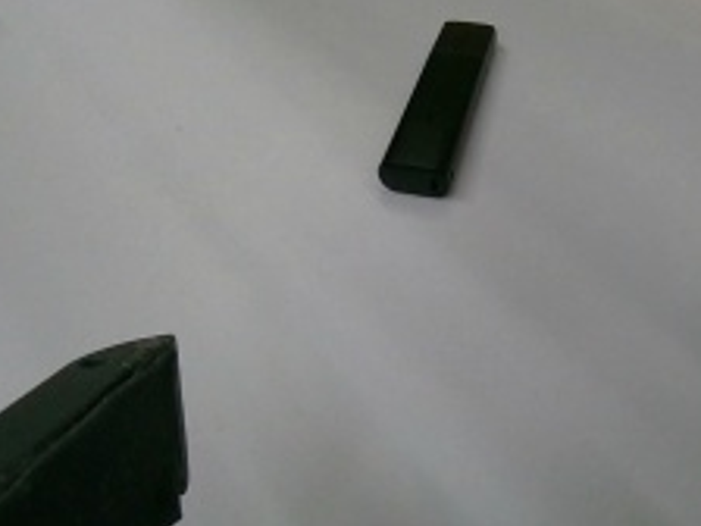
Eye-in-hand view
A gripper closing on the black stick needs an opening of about 2 cm.
